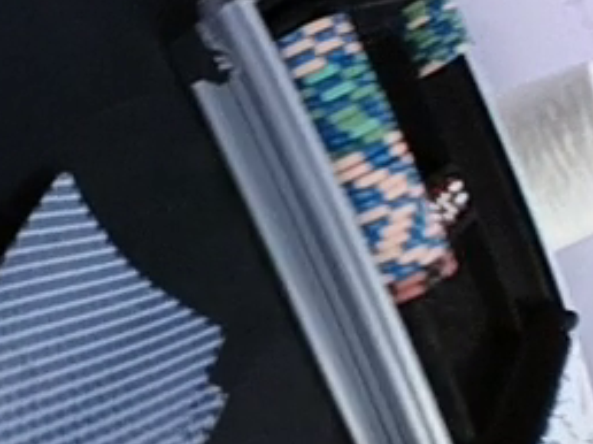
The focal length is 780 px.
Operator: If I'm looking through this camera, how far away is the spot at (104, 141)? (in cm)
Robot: approximately 19.9 centimeters
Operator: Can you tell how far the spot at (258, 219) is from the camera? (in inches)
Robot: approximately 9.6 inches
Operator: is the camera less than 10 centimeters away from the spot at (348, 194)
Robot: no
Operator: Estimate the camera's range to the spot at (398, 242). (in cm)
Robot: approximately 24.2 centimeters
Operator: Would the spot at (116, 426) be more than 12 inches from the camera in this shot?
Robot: no
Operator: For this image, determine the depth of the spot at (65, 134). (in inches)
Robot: approximately 7.4 inches
